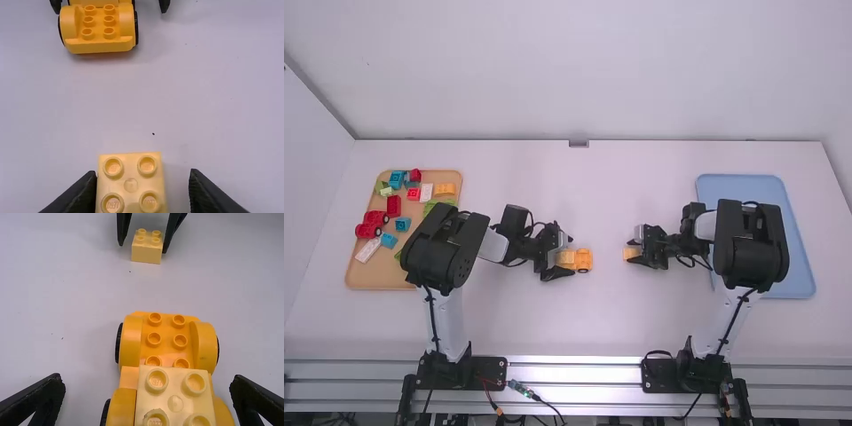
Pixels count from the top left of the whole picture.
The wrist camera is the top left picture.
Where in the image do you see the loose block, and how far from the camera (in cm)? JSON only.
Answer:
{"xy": [130, 201], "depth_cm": 8.2}

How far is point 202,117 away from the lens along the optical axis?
13.0 centimetres

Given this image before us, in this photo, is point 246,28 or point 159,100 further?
point 246,28

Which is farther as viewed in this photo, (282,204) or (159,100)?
(159,100)

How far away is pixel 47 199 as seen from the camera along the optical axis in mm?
101

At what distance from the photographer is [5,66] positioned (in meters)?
0.155

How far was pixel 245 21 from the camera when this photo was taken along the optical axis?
0.192m

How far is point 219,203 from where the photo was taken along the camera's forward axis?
6.0 centimetres

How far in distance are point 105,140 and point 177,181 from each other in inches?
1.98

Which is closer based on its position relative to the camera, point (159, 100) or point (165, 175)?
point (165, 175)

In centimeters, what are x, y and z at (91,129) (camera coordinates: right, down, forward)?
(-3.4, 1.5, 12.4)

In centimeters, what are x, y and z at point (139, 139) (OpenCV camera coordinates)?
(-0.2, 2.1, 12.0)

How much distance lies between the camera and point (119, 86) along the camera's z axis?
0.144 m

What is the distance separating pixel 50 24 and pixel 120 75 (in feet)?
0.327

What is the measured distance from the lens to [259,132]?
12.3 cm

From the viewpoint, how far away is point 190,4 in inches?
8.24

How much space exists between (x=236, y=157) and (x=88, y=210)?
0.089m

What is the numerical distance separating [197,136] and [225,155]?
2.0 cm
